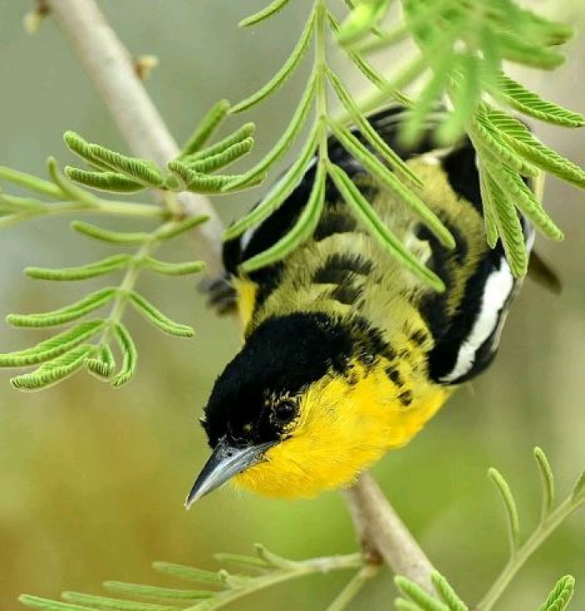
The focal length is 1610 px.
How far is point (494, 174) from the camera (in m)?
0.15
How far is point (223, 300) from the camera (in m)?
0.28
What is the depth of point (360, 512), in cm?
23.2
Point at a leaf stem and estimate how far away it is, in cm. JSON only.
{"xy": [133, 279], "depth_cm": 21.0}
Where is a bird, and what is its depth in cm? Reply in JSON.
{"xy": [353, 326], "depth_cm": 25.0}
